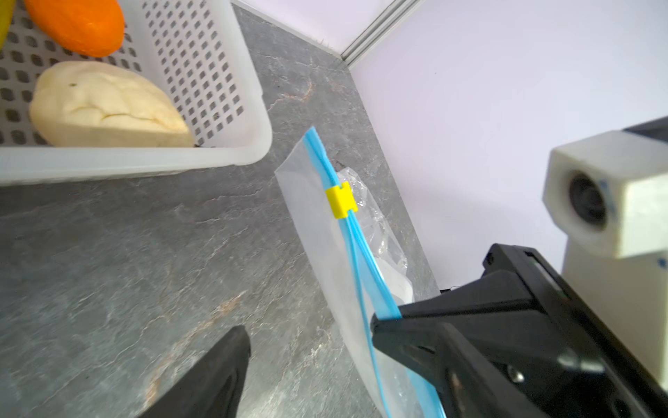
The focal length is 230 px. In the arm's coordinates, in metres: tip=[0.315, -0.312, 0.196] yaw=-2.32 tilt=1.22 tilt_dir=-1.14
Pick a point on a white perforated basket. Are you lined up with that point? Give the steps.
White perforated basket: at (184, 45)
Going straight down, the gripper lands at: (182, 359)
Gap right in the picture ~ -0.097 m
Gap up in the picture ~ 0.231 m
Picture right, in the arm's axes = (cos(yaw), sin(yaw)) = (cos(-2.32), sin(-2.32)) = (-0.681, -0.732)
Picture up, in the arm's axes = (-sin(yaw), cos(yaw)) = (0.732, -0.681)
Move = gap right * picture right + gap up * picture up = -0.097 * (-0.681, -0.732) + 0.231 * (0.732, -0.681) = (0.235, -0.086) m
New position = tip + move = (0.315, -0.312) + (0.235, -0.086) = (0.550, -0.398) m
Distance to move = sqrt(0.235**2 + (-0.086)**2) = 0.250 m
Lined up (within 0.02 m)? 0.250 >= 0.02, so no
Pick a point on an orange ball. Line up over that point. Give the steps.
Orange ball: at (84, 25)
Going straight down, the gripper lands at: (182, 359)
Gap right in the picture ~ -0.152 m
Gap up in the picture ~ 0.200 m
Picture right, in the arm's axes = (cos(yaw), sin(yaw)) = (cos(-2.32), sin(-2.32)) = (-0.681, -0.732)
Picture up, in the arm's axes = (-sin(yaw), cos(yaw)) = (0.732, -0.681)
Move = gap right * picture right + gap up * picture up = -0.152 * (-0.681, -0.732) + 0.200 * (0.732, -0.681) = (0.250, -0.025) m
New position = tip + move = (0.315, -0.312) + (0.250, -0.025) = (0.565, -0.337) m
Distance to move = sqrt(0.250**2 + (-0.025)**2) = 0.251 m
Lined up to begin with (within 0.02 m)? 0.251 >= 0.02, so no
